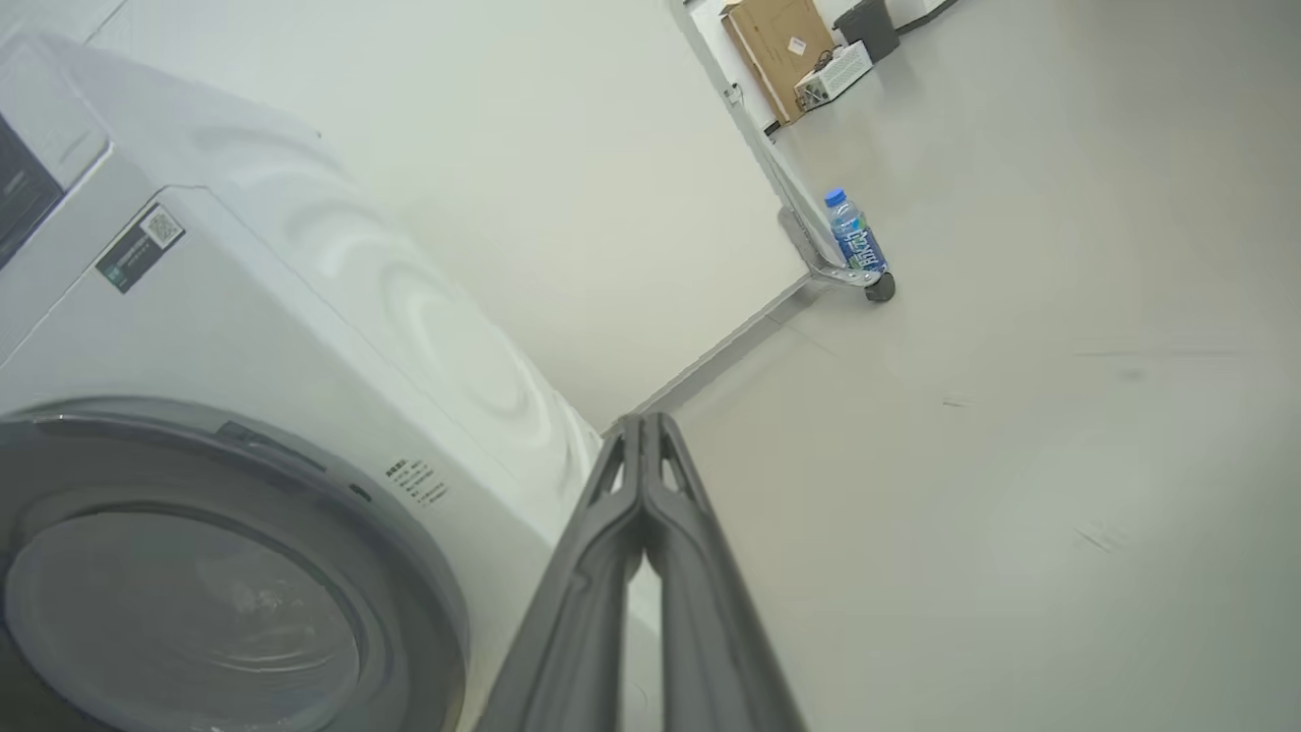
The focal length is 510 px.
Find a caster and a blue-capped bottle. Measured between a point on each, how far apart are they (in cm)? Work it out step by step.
Caster: pixel (878, 291), depth ≈ 97.6 cm
Blue-capped bottle: pixel (851, 230), depth ≈ 102.7 cm
Gap across the image ≈ 13.5 cm
Depth gap = 102.7 - 97.6 = 5.1 cm
Total distance = sqrt(gap across the image^2 + depth gap^2) = sqrt(13.5^2 + 5.1^2) = 14.4 cm
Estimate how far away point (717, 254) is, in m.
1.06
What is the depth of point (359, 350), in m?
0.39
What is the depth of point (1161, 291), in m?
0.62
